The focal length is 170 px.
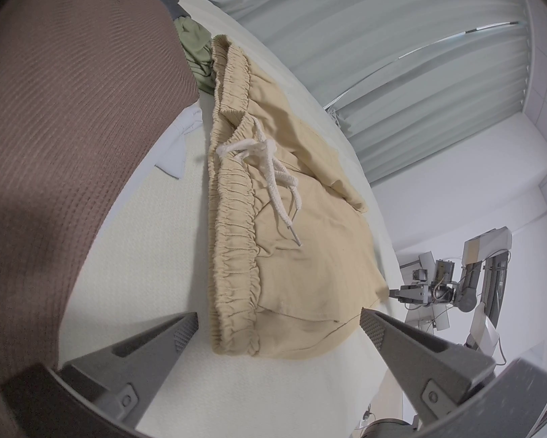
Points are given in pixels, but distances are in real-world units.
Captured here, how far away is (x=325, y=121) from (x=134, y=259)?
995mm

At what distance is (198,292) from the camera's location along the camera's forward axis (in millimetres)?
91

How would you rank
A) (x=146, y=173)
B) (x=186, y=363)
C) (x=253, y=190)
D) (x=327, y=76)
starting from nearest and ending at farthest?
(x=186, y=363) < (x=146, y=173) < (x=253, y=190) < (x=327, y=76)

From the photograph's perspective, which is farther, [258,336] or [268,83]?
[268,83]

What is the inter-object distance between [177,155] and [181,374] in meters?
0.135

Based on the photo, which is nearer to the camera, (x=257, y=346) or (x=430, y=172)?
(x=257, y=346)

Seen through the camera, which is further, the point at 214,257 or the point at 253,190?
the point at 253,190

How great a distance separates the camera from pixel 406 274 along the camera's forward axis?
196.4 cm

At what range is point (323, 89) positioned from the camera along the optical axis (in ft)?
3.516

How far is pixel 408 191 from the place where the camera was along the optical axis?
5.839 ft

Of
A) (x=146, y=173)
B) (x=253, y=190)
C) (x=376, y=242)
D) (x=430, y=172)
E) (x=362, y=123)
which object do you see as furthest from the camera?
(x=430, y=172)

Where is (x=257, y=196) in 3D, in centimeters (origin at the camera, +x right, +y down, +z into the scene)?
(-1.3, -1.7, 13.7)

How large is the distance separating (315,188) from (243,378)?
20.5 centimetres

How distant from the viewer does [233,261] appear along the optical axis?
10.4 cm

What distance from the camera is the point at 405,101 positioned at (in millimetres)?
1067

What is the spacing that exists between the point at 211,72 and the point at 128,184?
0.179 meters

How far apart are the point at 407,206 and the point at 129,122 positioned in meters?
2.410

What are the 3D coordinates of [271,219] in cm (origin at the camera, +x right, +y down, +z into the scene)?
(-0.2, 0.0, 13.4)

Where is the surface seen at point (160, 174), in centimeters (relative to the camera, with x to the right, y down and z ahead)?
(-7.4, -3.0, 10.1)

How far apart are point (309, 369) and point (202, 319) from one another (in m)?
0.111

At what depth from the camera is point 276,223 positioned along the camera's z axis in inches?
5.32

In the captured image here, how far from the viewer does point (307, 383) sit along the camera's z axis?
113 millimetres

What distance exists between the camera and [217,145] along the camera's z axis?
138 mm
